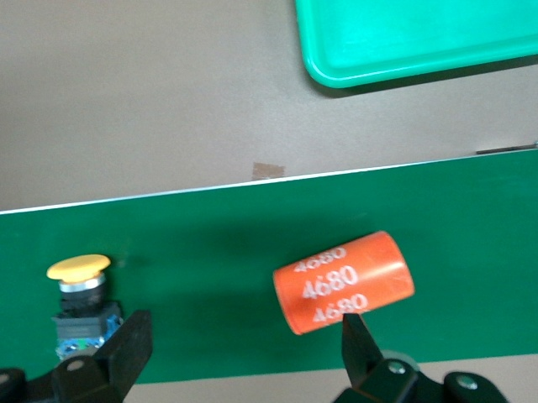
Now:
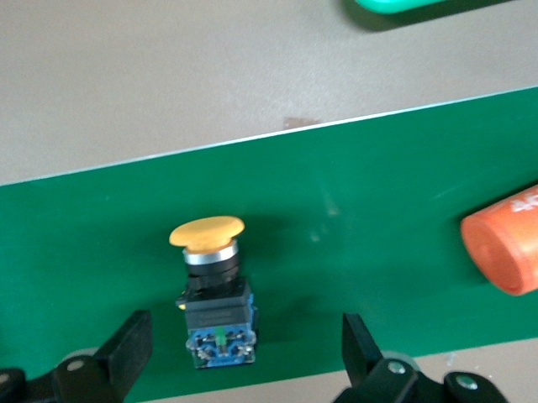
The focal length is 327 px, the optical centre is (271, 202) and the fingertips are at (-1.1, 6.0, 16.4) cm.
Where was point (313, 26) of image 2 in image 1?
[281, 91]
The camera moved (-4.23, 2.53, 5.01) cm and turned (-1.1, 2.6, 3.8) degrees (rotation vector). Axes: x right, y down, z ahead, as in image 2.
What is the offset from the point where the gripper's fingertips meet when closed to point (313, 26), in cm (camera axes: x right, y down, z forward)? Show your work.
Same point in image 1: (281, 91)
Lens distortion: small
With the camera's turn undone = (281, 91) rotated by (1.1, -2.6, -3.8) degrees = (259, 84)
Disparity in y = 84 - 26 = 58 px
Pixels from centre = 84 - 202 = -118 px
Depth = (focal length * move down - pixels from centre * move ahead) / disparity = (327 * 2.53 - (-118) * 5.01) / 58 = (827.31 - (-591.18)) / 58 = 1418.49 / 58 = 24.5 cm
Right of the camera ~ 3.2 cm
Down from the camera ~ -13.4 cm
Offset = (right, down, depth) - fingertips = (3.2, -13.4, 24.5) - (-1.1, 6.0, 16.4) = (4.3, -19.4, 8.1) cm
Between the fingers? no
